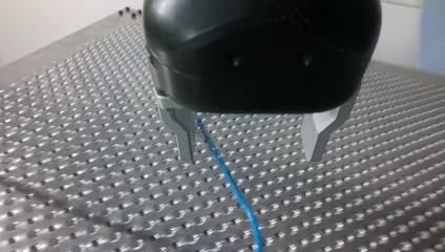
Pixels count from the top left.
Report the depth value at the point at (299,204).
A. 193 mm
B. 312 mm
B.
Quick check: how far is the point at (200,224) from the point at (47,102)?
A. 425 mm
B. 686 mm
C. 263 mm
C.
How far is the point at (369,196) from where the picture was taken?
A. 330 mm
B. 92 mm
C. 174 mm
A.
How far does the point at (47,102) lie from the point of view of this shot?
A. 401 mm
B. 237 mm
A.
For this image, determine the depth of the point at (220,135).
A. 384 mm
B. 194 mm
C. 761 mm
A.
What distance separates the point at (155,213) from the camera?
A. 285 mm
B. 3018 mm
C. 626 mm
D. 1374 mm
A.
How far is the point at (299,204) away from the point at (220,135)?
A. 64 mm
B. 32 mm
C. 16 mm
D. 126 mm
D.
